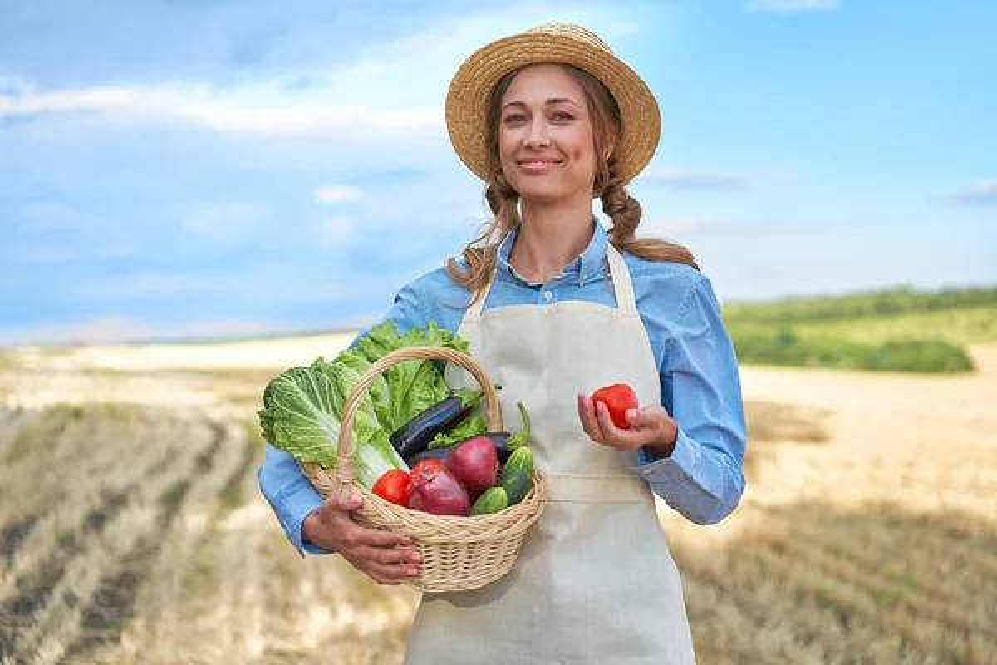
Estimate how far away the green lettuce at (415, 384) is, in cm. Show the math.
Edge pixels: (373, 405), (465, 344)
Real size ≈ 28.6 cm
Size in the image = √((465 − 373)² + (405 − 344)²) = 110 px
Focal length ≈ 1190 px
Depth = focal length × real size / size in the image = 1190 × 28.6 / 110 = 309.4 cm
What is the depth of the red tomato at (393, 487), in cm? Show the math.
Edge pixels: (372, 488), (409, 488)
Real size ≈ 8.4 cm
Size in the image = 409 − 372 = 37 px
Depth = focal length × real size / size in the image = 1190 × 8.4 / 37 = 270.2 cm
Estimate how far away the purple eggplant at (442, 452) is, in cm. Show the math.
Edge pixels: (410, 468), (526, 410)
Real size ≈ 31.4 cm
Size in the image = √((526 − 410)² + (468 − 410)²) = 130 px
Depth = focal length × real size / size in the image = 1190 × 31.4 / 130 = 287.4 cm
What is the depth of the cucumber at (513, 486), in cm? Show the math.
Edge pixels: (513, 462), (513, 505)
Real size ≈ 9.7 cm
Size in the image = 505 − 462 = 43 px
Depth = focal length × real size / size in the image = 1190 × 9.7 / 43 = 268.4 cm
